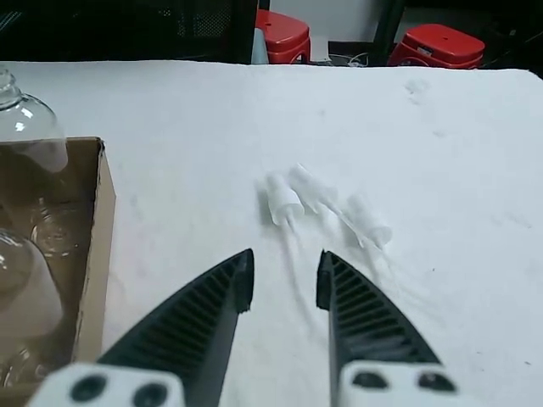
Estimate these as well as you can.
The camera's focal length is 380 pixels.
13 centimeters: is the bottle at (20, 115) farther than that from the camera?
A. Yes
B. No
A.
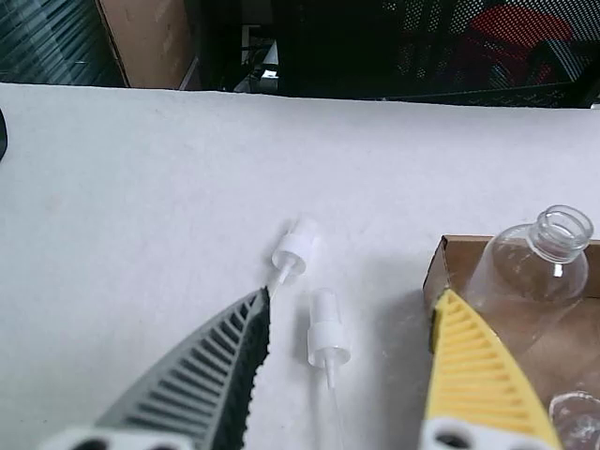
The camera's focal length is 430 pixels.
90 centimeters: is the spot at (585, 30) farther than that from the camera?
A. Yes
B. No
B.
